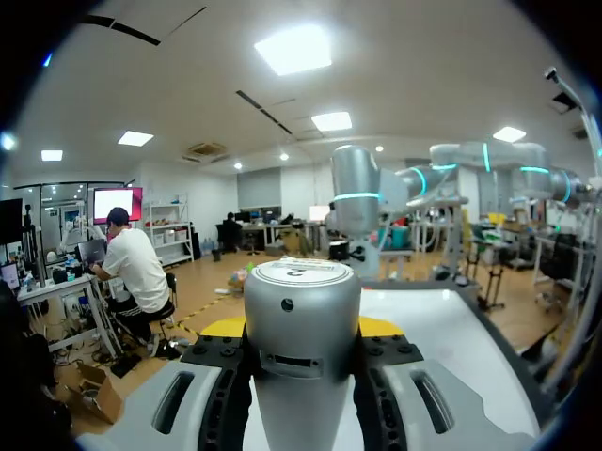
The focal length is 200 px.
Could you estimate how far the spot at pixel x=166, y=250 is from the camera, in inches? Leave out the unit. 152.7
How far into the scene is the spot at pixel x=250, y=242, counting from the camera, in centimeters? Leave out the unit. 555.2
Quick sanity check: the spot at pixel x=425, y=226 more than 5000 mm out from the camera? no
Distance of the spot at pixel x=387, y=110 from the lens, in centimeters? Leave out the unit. 248.5
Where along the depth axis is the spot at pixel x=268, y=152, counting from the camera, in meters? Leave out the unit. 4.297
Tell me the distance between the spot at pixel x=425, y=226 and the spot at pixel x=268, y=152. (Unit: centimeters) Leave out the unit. 407.2
